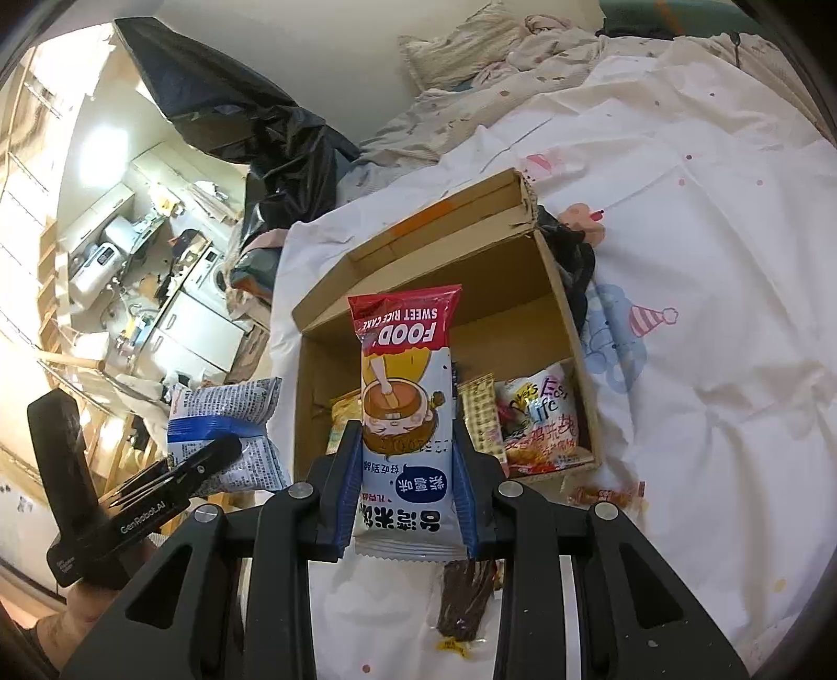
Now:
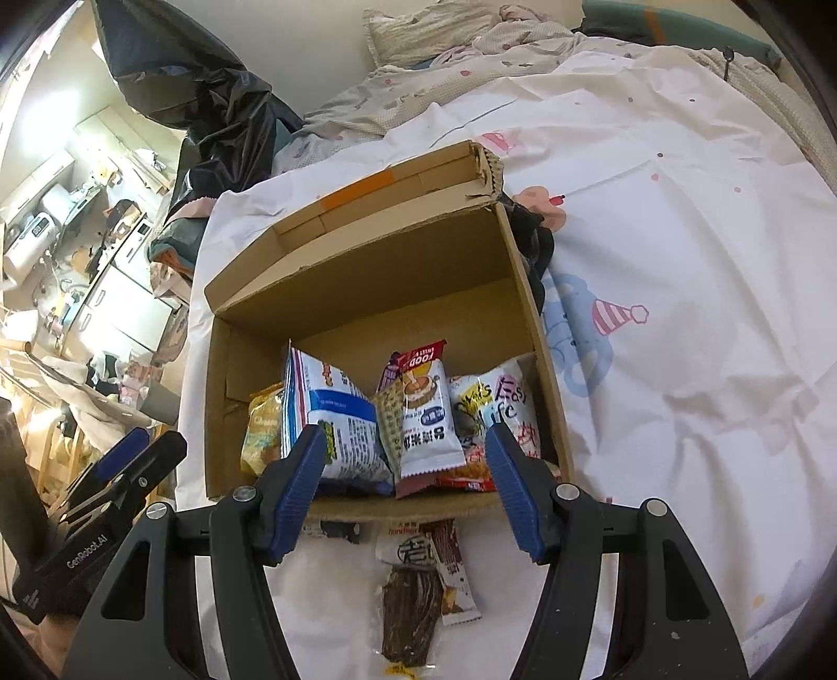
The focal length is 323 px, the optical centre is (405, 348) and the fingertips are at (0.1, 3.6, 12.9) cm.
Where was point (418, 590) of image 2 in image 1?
[475, 568]
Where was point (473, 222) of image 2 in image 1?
[517, 247]
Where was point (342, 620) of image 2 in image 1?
[405, 598]
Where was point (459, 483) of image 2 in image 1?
[511, 469]
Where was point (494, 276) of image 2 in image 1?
[540, 293]
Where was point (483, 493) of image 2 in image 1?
[530, 475]
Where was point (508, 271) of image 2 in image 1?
[549, 288]
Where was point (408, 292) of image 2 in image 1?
[470, 309]
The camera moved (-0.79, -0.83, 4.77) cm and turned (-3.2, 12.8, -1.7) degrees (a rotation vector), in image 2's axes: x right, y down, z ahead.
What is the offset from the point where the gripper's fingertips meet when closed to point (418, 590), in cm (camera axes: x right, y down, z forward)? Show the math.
In image 1: (475, 568)
Lens distortion: too large to triangulate
Depth by eye ≈ 19.6 cm
Right of the camera ≈ 1.0 cm
Down from the camera ≈ 18.5 cm
Offset = (right, down, depth) − fingertips = (1.0, 18.5, 19.6) − (0.1, 3.6, 12.9) = (0.9, 14.9, 6.7) cm
Between the fingers? no
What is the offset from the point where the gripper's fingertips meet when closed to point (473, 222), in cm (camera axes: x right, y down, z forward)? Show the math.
In image 1: (517, 247)
Lens distortion: too large to triangulate
Depth by eye ≈ 20.7 cm
Right of the camera ≈ 4.7 cm
Down from the camera ≈ -8.7 cm
Offset = (right, down, depth) − fingertips = (4.7, -8.7, 20.7) − (0.1, 3.6, 12.9) = (4.6, -12.3, 7.8) cm
Between the fingers? no
